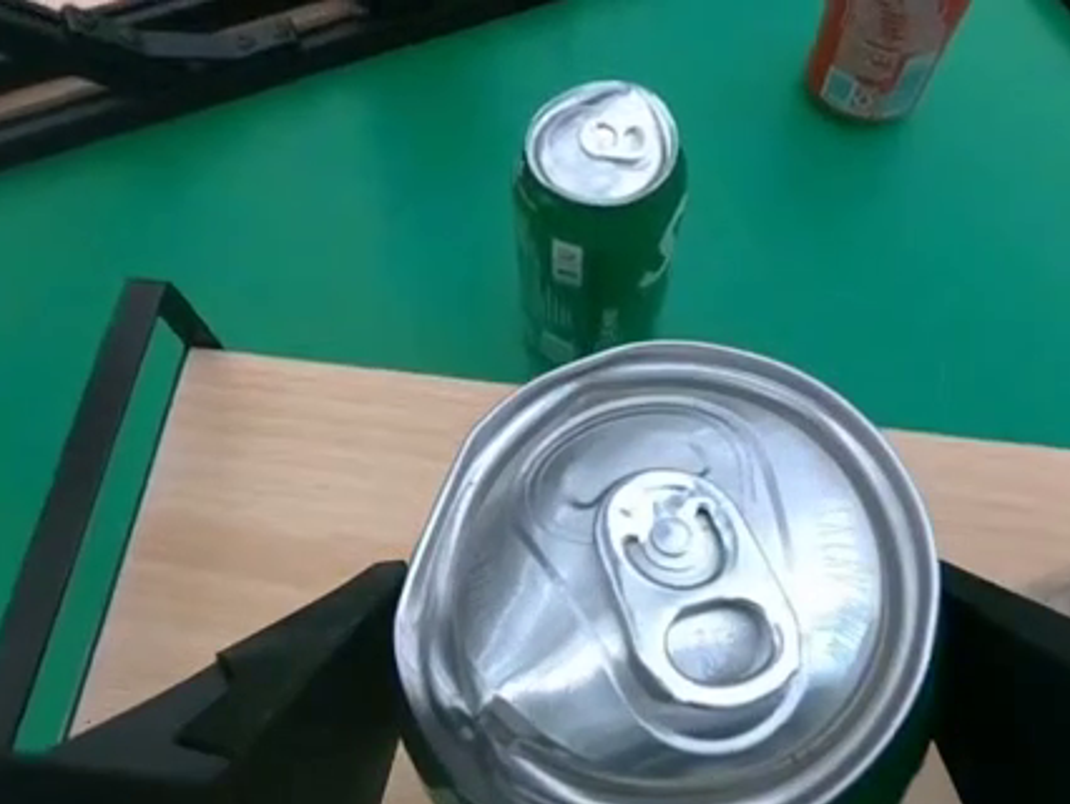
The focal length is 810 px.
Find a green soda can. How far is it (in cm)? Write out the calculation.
Location: (664, 606)
Edge pixels: (395, 623), (938, 623)
Apparent size = 938 - 395 = 543 px
Physical size ≈ 5.7 cm
Depth = focal length * physical size / apparent size = 810 * 5.7 / 543 = 8.5 cm
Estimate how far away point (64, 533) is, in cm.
17.5
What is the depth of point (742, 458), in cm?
9.2
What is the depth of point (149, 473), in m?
0.213
